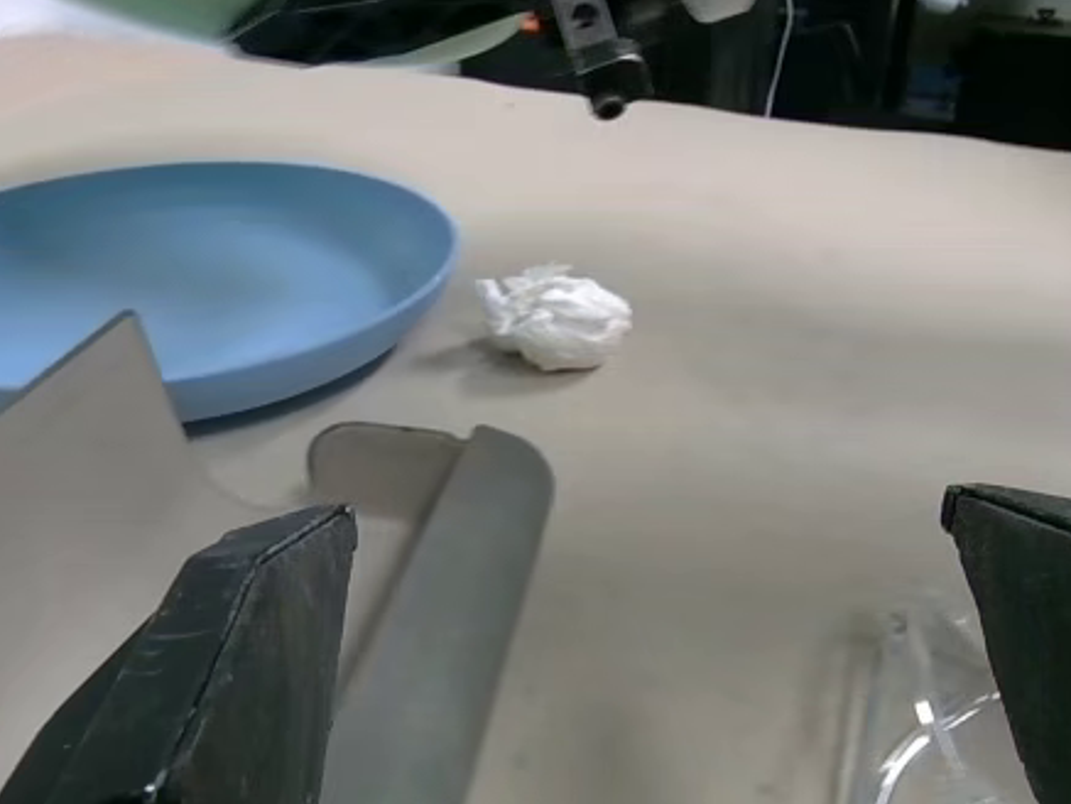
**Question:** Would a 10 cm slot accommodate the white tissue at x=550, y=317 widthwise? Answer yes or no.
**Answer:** Yes.

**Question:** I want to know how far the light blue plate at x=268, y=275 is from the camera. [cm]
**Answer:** 34.7 cm.

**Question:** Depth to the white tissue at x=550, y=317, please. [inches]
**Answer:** 11.8 in.

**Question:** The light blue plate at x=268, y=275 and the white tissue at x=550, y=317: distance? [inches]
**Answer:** 4.5 in.

